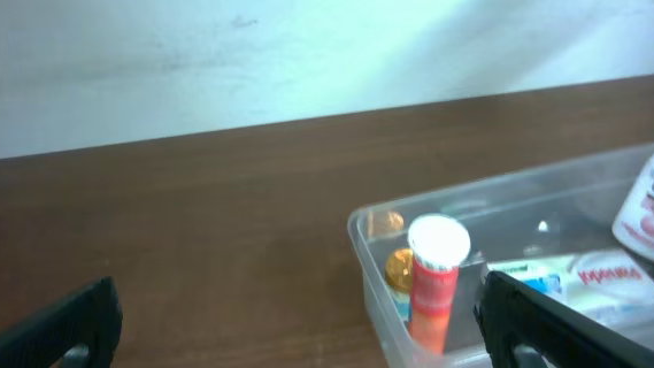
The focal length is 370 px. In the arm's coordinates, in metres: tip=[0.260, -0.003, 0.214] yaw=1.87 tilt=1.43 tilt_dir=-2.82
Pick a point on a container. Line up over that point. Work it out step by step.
Container: at (538, 212)
Spot straight below the gripper: below the image
Error right in the image ≈ 0.207 m
Error up in the image ≈ 0.207 m
Image right, in the arm's axes = (cos(yaw), sin(yaw)) = (cos(1.87), sin(1.87)) = (-0.295, 0.956)
Image up, in the arm's axes = (-sin(yaw), cos(yaw)) = (-0.956, -0.295)
Move = error right · image right + error up · image up = 0.207 · (-0.295, 0.956) + 0.207 · (-0.956, -0.295) = (-0.259, 0.137) m
Target = tip + move = (0.260, -0.003) + (-0.259, 0.137) = (0.001, 0.134) m
Length of the move = √((-0.259)² + 0.137²) = 0.293 m
Already lined up (within 0.02 m)? 0.293 ≥ 0.02, so no
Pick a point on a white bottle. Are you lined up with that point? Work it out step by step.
White bottle: at (640, 229)
Spot straight below the gripper: below the image
Error right in the image ≈ 0.301 m
Error up in the image ≈ 0.197 m
Image right, in the arm's axes = (cos(yaw), sin(yaw)) = (cos(1.87), sin(1.87)) = (-0.295, 0.956)
Image up, in the arm's axes = (-sin(yaw), cos(yaw)) = (-0.956, -0.295)
Move = error right · image right + error up · image up = 0.301 · (-0.295, 0.956) + 0.197 · (-0.956, -0.295) = (-0.277, 0.230) m
Target = tip + move = (0.260, -0.003) + (-0.277, 0.230) = (-0.017, 0.227) m
Length of the move = √((-0.277)² + 0.230²) = 0.360 m
Lined up (within 0.02 m)? 0.360 ≥ 0.02, so no
